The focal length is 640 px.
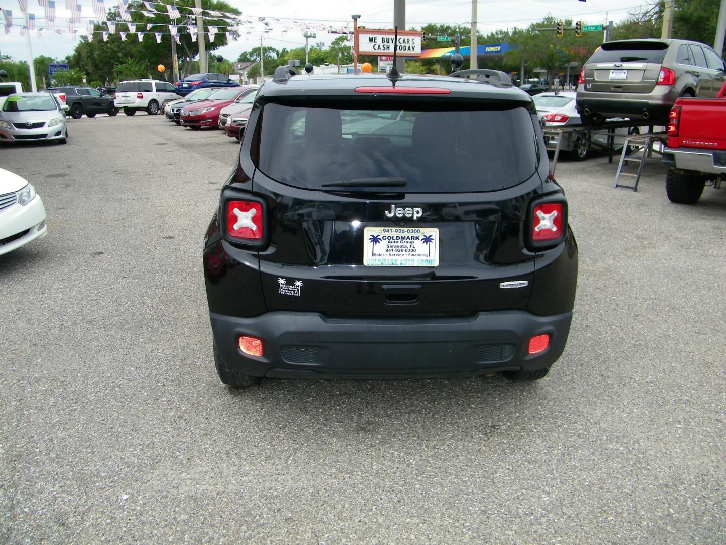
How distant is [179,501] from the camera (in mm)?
2768

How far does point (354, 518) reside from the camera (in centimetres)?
266

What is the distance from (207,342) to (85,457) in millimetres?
1449

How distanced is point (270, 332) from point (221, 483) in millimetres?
717

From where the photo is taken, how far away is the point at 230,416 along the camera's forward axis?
3488 millimetres

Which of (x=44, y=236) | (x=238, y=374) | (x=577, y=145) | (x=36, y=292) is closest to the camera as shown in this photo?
(x=238, y=374)

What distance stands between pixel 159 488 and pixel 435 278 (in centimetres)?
157

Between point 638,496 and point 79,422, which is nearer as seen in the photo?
point 638,496

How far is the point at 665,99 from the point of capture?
10711 mm

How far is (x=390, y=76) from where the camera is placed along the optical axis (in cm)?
348

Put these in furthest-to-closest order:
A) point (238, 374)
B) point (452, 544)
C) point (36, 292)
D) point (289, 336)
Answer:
point (36, 292)
point (238, 374)
point (289, 336)
point (452, 544)

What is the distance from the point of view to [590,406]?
11.8 ft

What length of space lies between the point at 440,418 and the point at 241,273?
4.45ft

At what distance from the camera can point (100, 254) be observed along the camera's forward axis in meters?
6.82

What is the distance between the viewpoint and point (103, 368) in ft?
13.4

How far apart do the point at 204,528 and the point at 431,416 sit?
1.38 meters

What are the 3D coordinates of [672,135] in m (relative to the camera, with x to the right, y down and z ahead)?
(4.07, -1.80, 8.37)

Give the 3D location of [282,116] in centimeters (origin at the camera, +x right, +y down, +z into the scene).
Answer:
(-39, -74, 303)

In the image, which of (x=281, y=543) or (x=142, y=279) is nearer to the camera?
(x=281, y=543)

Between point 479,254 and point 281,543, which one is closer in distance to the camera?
point 281,543

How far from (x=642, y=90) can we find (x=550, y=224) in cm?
919

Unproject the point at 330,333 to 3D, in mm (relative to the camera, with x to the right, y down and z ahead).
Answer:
(-150, 281, 2936)

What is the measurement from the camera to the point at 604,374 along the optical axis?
4000 mm
